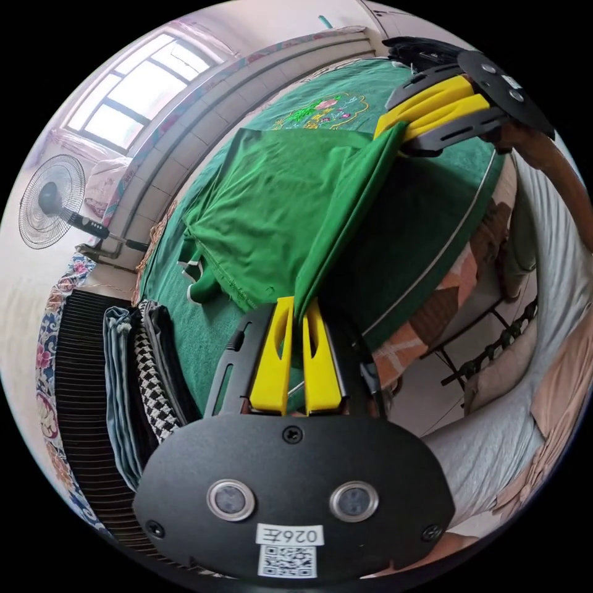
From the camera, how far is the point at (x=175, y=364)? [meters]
around 0.461 m
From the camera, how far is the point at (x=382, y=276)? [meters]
around 0.236 m
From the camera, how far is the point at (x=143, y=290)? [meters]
around 0.758 m
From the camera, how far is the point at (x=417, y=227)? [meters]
around 0.219 m
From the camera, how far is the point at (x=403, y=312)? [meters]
around 0.225 m
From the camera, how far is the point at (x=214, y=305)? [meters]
around 0.427 m
